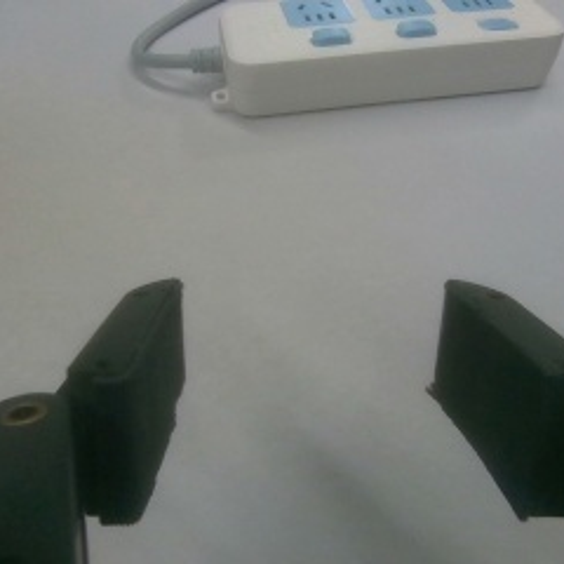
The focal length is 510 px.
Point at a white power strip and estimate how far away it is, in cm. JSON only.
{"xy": [318, 52], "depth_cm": 23.7}
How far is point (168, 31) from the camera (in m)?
0.323
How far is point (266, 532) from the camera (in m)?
0.131
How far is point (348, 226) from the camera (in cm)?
20.3
